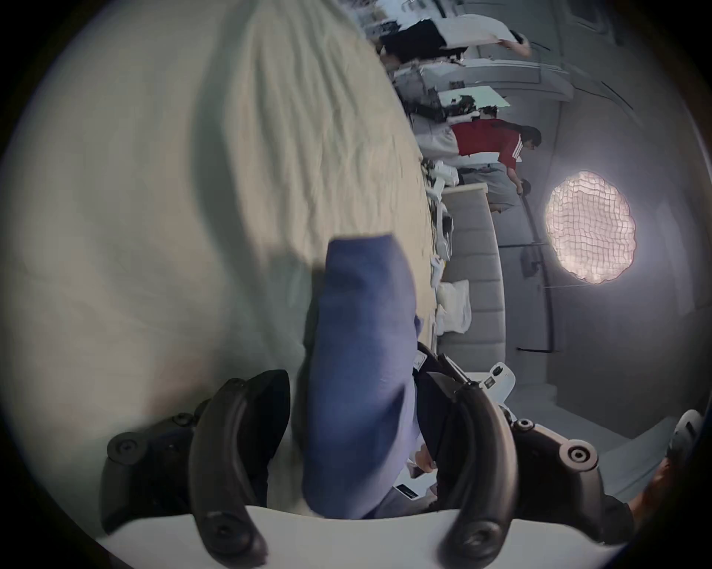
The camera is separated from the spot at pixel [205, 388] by 63 mm.
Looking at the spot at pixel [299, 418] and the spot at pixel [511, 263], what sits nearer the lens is the spot at pixel [299, 418].
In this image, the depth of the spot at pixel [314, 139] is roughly 120 mm.
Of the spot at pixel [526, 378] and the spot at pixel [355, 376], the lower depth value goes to the spot at pixel [355, 376].
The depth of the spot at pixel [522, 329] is 1600 mm.
